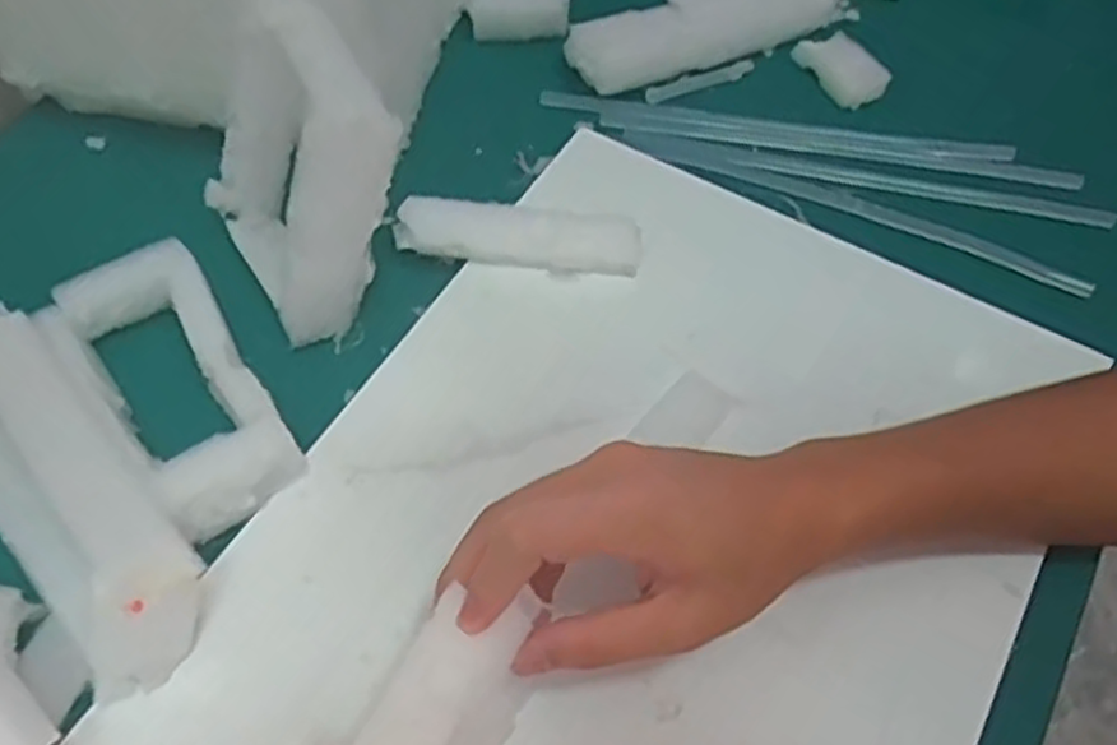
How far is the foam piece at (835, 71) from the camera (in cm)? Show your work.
Edge pixels: (803, 40), (867, 104)
Physical size ~ 5.3 cm
Size in pixels = sqrt((867 - 803)**2 + (104 - 40)**2) = 91 px
Focal length ~ 920 px
Depth = focal length * physical size / size in pixels = 920 * 5.3 / 91 = 53.6 cm
